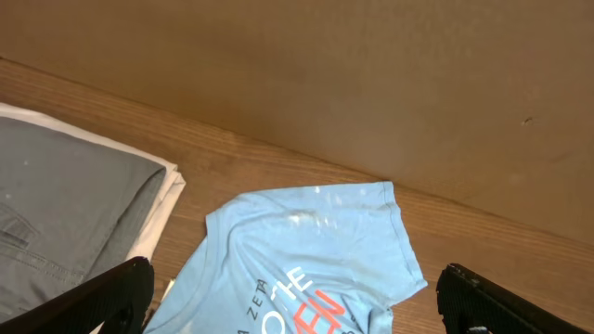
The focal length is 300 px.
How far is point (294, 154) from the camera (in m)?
0.535
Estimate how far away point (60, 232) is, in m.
0.321
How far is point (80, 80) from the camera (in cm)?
47.4
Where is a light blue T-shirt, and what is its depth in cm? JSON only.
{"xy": [302, 267], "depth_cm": 44.7}
